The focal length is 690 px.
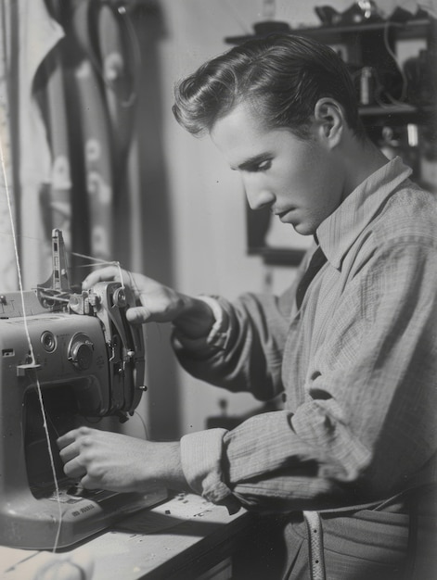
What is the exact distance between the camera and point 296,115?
3.34 feet

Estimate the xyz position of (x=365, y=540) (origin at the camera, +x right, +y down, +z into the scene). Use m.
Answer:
(0.22, 0.38, 1.03)

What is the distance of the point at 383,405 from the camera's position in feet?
2.85

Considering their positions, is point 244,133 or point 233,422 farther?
point 233,422

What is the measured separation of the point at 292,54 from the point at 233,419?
0.70 metres

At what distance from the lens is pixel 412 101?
103 centimetres

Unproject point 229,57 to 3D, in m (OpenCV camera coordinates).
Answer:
(0.02, -0.36, 1.06)

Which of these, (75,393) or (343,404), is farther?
(75,393)

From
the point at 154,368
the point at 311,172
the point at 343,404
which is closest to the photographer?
the point at 343,404

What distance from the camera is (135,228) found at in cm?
138

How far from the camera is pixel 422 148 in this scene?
1.02 meters

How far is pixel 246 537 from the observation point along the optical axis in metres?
1.17

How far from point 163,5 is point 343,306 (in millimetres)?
629

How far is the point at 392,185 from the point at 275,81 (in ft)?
0.76

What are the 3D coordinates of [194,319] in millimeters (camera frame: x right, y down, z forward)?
(-47, 57, 1329)

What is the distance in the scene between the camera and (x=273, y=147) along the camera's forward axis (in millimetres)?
1032

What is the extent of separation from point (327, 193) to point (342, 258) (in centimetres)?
10

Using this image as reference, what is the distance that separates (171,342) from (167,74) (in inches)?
19.3

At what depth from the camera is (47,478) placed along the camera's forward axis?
1.14 m

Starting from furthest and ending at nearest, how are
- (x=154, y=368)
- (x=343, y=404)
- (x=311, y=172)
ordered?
(x=154, y=368)
(x=311, y=172)
(x=343, y=404)

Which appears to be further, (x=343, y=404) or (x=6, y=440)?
(x=6, y=440)

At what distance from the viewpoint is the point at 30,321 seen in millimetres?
1084

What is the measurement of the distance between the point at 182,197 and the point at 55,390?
0.43 m
